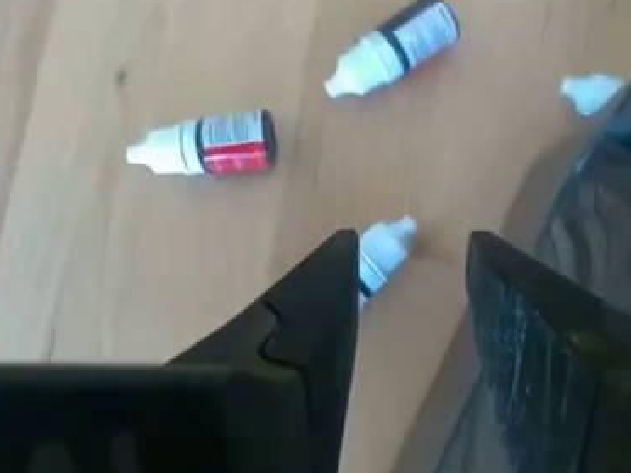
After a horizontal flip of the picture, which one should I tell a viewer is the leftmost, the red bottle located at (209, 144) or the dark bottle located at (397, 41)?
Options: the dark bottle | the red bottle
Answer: the dark bottle
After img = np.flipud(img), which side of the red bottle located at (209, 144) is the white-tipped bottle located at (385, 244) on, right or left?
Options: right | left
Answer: right
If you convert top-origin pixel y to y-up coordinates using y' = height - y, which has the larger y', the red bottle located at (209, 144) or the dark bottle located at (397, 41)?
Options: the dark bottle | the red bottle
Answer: the dark bottle
